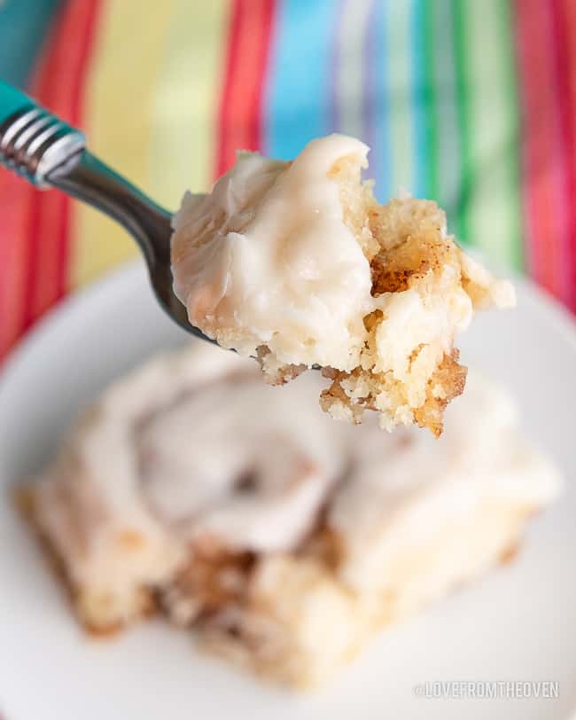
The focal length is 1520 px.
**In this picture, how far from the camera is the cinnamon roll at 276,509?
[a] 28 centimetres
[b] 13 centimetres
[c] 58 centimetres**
[a]

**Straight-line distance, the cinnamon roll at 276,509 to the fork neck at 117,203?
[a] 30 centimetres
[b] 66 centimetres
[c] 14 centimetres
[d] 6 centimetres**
[d]

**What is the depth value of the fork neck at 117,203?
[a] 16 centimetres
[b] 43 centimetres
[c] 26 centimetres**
[c]

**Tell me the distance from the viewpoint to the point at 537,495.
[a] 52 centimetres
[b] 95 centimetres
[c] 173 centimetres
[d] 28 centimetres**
[d]

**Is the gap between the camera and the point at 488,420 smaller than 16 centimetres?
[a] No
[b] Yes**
[a]

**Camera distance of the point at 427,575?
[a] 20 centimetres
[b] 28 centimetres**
[b]

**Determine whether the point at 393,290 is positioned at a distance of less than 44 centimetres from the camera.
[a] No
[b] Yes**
[b]

